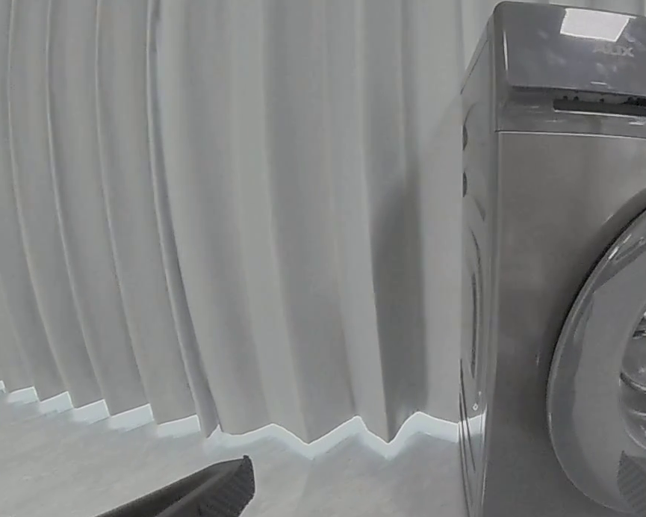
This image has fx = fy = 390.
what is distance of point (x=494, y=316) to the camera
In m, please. 0.364 m
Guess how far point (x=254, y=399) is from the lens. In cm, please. 100.0 cm
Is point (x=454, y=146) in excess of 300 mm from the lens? yes
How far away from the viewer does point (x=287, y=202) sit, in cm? 79.8 cm
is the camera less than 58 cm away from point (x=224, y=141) no
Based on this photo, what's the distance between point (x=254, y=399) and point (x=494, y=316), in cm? 79.2 cm
